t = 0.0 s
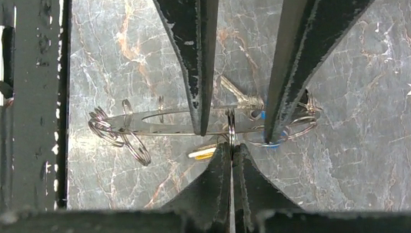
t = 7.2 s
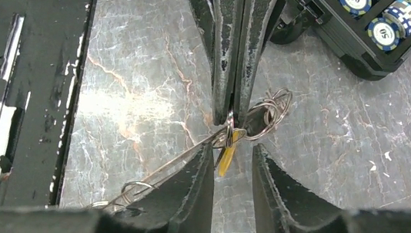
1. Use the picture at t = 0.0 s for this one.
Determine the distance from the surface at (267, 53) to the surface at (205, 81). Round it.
0.21 m
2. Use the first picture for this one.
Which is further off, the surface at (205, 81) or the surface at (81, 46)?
the surface at (81, 46)
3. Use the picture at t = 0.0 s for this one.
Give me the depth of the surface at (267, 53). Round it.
0.31 m
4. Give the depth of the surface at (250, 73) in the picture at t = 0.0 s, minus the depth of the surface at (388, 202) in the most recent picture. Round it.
-0.05 m
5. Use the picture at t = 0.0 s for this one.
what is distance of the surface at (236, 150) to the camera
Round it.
0.13 m
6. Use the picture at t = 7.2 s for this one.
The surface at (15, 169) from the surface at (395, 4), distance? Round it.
0.43 m
